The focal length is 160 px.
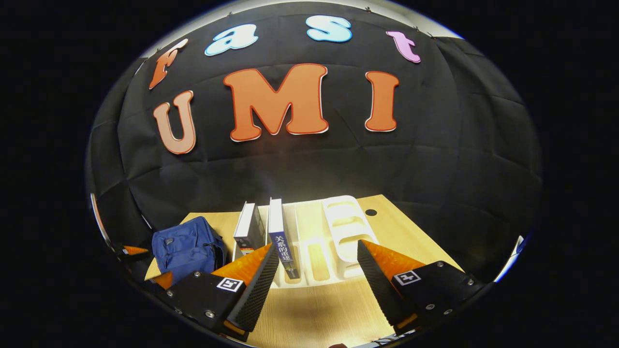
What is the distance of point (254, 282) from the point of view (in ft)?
0.220

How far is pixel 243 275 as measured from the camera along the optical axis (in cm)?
7.1

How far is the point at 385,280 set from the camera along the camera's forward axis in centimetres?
6.0
